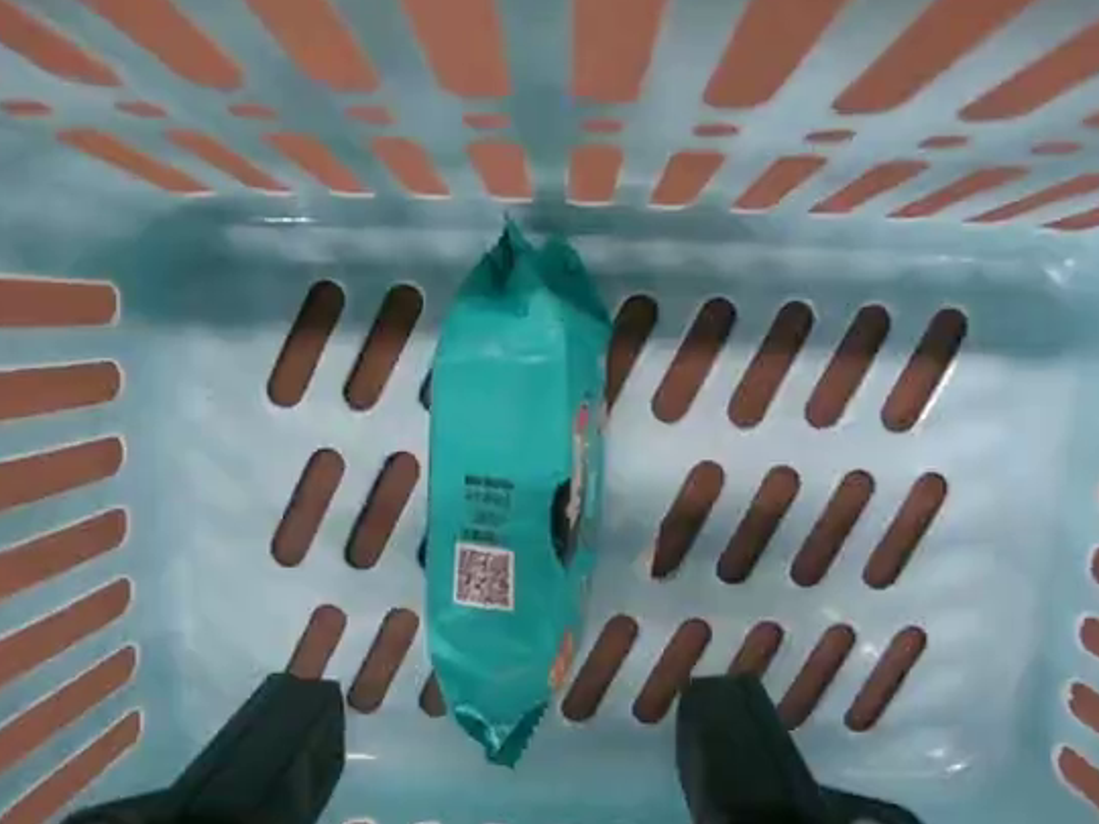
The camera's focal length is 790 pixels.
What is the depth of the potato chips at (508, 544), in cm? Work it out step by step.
Actual size: about 12.3 cm
Edges: (499, 763), (521, 233)
Size in the image = sqrt((521 - 499)^2 + (763 - 233)^2) = 530 px
Distance from the camera = focal length * actual size / size in the image = 790 * 12.3 / 530 = 18.3 cm
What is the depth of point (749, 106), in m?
0.118
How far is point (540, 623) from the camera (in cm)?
18.3
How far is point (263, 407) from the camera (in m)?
0.223
